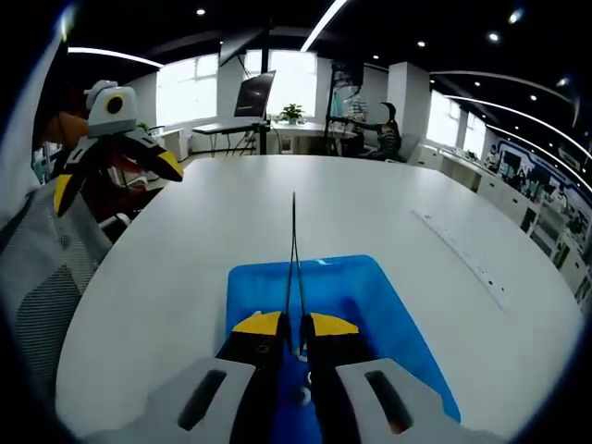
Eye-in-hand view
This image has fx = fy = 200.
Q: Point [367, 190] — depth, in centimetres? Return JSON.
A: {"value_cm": 45.0}
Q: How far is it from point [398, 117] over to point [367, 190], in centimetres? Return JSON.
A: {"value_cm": 409.8}
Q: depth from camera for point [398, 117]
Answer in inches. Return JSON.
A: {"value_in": 129.3}
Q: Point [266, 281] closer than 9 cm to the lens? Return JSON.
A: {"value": false}
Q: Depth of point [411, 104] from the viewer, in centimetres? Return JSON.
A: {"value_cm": 299.0}
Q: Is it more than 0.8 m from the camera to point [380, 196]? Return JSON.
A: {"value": false}
